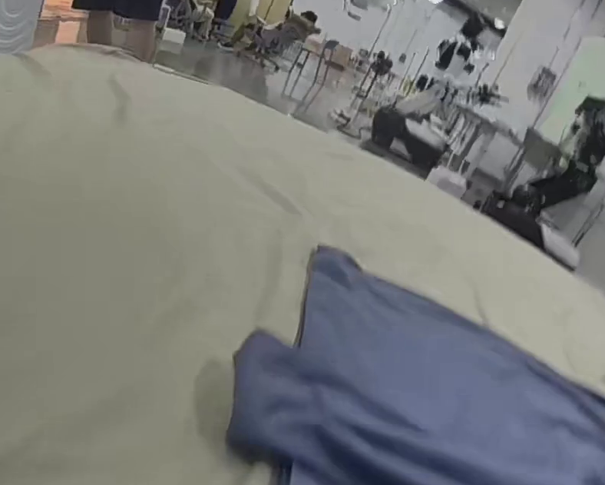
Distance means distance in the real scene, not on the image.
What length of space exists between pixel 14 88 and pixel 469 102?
13.158ft

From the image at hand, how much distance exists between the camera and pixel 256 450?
7.08 inches

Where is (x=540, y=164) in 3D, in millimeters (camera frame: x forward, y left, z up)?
(3505, -2082, 759)

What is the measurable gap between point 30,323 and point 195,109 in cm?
56.0

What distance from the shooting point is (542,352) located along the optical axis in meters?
0.446

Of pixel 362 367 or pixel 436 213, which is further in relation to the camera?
pixel 436 213

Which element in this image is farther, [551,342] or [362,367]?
[551,342]

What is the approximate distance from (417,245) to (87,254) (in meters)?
0.401

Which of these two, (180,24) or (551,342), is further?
(180,24)

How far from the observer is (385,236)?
0.517 metres

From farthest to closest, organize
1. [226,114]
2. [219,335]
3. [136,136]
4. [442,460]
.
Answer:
[226,114]
[136,136]
[219,335]
[442,460]

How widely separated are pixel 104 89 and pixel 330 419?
2.022ft

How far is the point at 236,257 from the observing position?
1.065ft

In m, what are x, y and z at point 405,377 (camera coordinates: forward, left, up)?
(0.275, -0.070, -0.088)

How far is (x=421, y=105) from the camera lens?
4016 millimetres

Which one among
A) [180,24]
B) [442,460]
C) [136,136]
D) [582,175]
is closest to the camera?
[442,460]

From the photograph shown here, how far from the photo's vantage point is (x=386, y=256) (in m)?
0.458

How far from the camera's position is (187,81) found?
2.931ft

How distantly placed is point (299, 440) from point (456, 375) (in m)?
0.166

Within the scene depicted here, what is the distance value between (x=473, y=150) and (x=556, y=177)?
5.244ft

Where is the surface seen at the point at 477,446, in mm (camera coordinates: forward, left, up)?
(238, -112, -124)

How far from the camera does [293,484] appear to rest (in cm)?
16.7

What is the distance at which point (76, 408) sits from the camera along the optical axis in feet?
0.521
